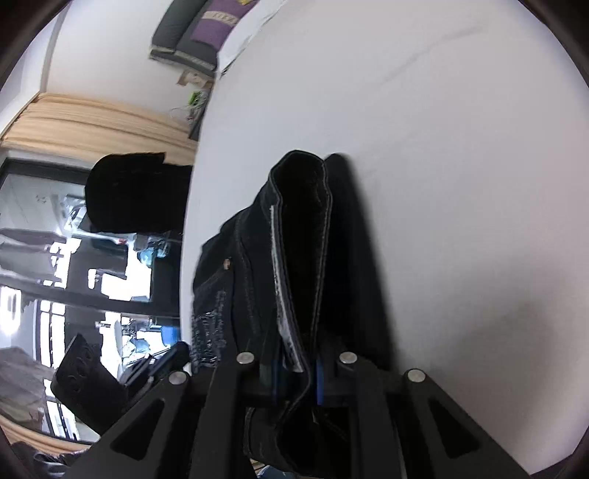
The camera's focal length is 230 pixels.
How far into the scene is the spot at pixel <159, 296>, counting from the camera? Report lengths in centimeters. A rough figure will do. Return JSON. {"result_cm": 136}
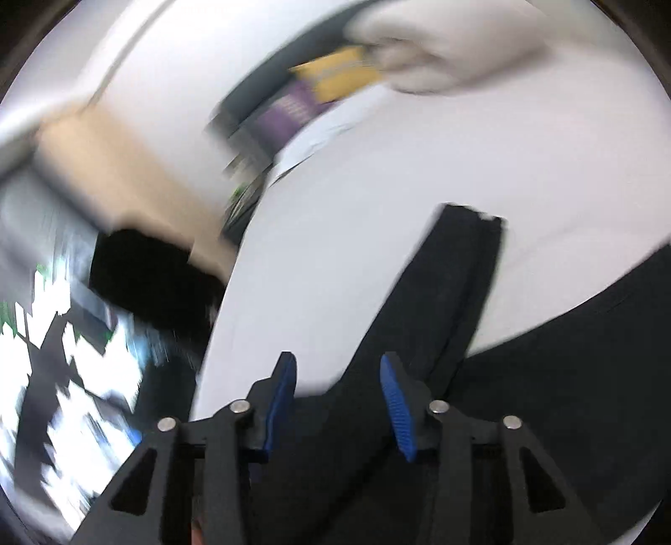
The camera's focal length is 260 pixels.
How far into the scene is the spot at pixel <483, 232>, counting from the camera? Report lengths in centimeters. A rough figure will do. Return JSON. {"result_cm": 24}
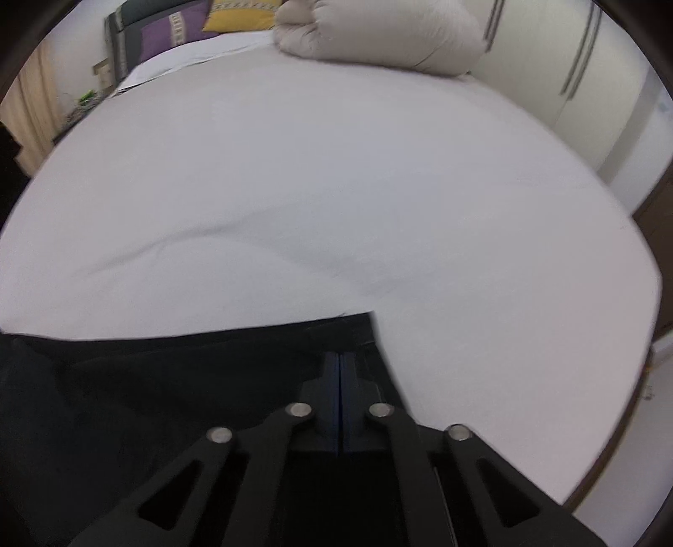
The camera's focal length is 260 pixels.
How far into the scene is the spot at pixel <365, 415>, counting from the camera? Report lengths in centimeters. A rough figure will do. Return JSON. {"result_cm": 8}
